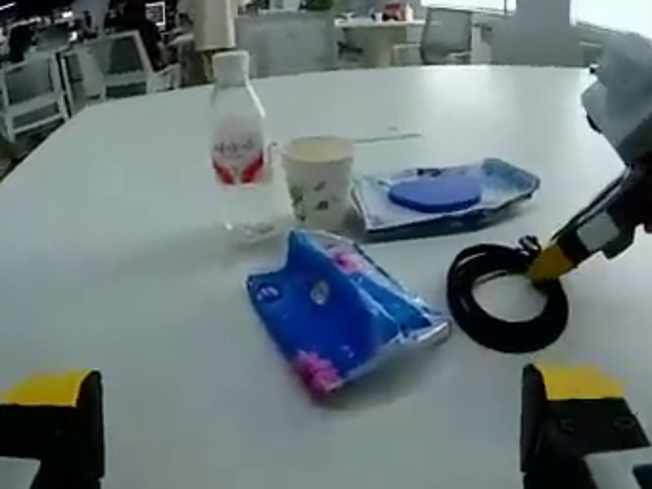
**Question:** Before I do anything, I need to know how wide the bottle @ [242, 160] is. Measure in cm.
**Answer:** 4.8

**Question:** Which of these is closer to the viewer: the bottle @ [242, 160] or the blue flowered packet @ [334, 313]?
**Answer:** blue flowered packet

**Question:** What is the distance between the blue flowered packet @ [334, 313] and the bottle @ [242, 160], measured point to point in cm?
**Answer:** 15.3

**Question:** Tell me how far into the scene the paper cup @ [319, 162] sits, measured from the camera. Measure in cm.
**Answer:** 35.0

